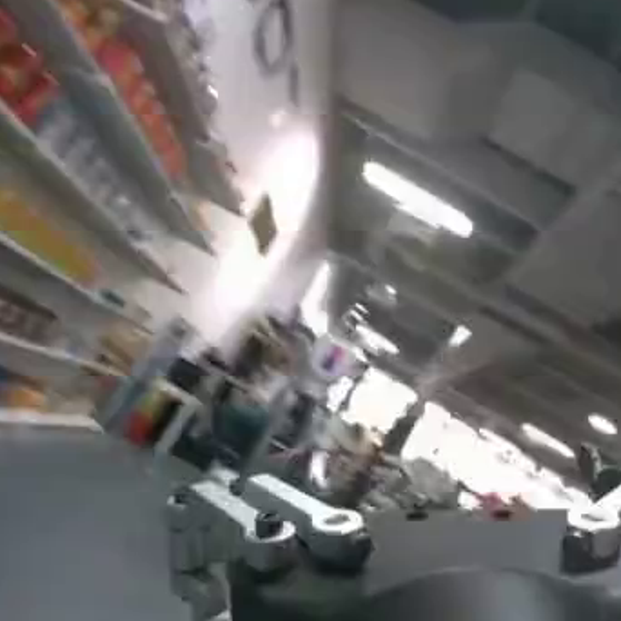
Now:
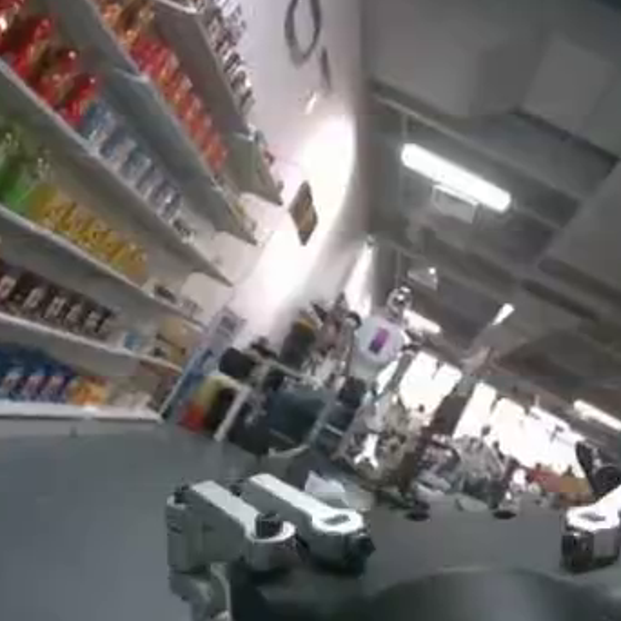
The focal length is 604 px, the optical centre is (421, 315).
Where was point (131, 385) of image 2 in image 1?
[71, 392]
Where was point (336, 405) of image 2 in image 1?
[285, 421]
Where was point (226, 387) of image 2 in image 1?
[171, 398]
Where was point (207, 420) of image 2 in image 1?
[150, 431]
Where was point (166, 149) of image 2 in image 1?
[123, 152]
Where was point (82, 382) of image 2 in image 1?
[18, 386]
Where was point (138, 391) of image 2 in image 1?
[79, 398]
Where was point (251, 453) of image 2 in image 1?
[195, 466]
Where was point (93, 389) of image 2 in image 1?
[30, 394]
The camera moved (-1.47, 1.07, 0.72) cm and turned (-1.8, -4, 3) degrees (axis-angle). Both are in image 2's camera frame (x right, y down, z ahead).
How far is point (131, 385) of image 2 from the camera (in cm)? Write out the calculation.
Match in image 1: (71, 392)
Lens distortion: small
With the camera's turn undone = (71, 392) rotated by (1.8, 4, -3) degrees = (130, 387)
Disparity in y = 387 − 385 = 2 px, too small to triangulate
Estimated depth ≈ 368.2 cm
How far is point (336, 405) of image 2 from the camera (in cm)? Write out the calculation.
Match in image 1: (285, 421)
Lens distortion: small
With the camera's turn undone = (285, 421) rotated by (1.8, 4, -3) degrees = (334, 406)
Disparity in x = 334 − 336 = -2 px, too small to triangulate
Estimated depth ≈ 422.0 cm
